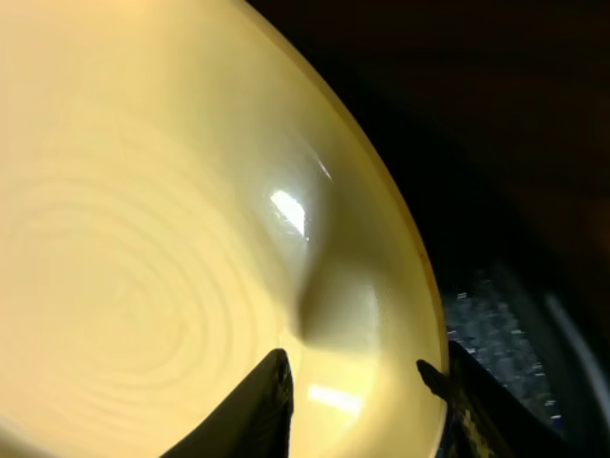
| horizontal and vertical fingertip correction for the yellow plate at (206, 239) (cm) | 3.6 to the left, then 2.6 up |
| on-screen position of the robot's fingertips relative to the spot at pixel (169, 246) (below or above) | below |
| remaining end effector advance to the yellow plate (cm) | 1.9 |
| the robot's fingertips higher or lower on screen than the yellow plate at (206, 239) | lower |
